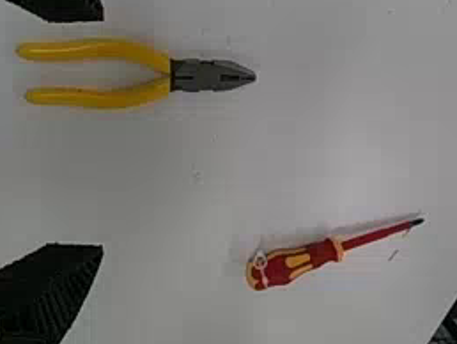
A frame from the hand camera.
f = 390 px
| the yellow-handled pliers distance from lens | 0.27 metres |
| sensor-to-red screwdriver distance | 0.37 metres |
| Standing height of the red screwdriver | 0.03 metres |
